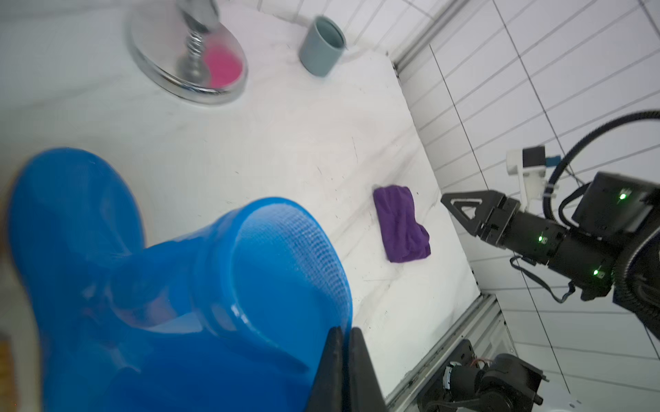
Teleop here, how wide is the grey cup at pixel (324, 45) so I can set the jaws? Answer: 7.3 cm
